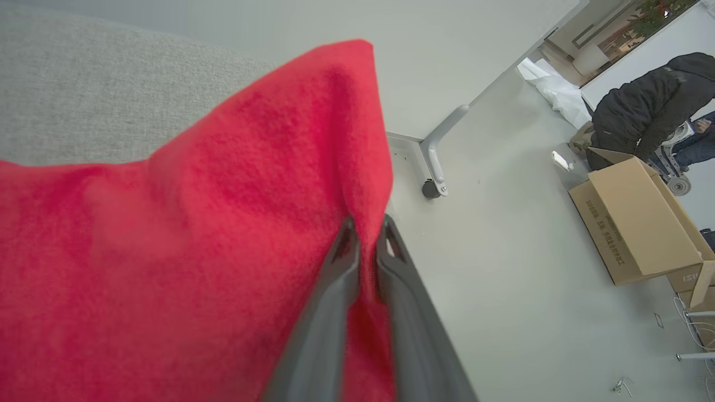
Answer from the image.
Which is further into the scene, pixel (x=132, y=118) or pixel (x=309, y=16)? Pixel (x=309, y=16)
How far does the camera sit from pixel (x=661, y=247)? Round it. 92 centimeters
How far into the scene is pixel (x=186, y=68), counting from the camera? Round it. 21 centimeters
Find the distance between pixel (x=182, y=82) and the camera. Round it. 20 centimeters
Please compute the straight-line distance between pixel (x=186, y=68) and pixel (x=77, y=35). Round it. 7 centimeters
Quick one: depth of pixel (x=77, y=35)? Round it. 18 centimeters
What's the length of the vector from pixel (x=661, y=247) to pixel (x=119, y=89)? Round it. 146 centimeters
